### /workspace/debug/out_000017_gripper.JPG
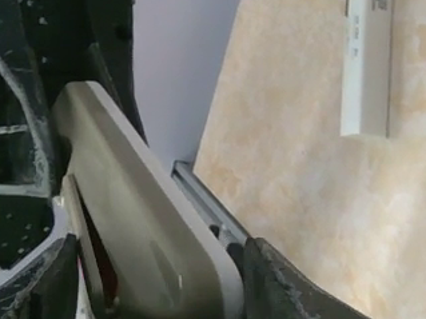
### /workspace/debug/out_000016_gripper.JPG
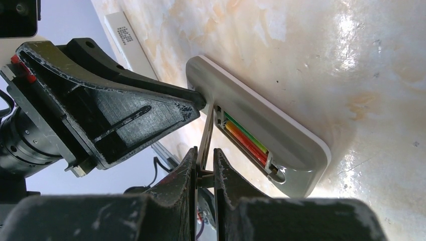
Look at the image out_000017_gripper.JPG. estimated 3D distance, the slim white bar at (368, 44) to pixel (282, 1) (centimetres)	19
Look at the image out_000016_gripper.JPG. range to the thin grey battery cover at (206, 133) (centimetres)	15
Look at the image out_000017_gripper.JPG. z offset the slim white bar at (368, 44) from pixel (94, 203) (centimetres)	31
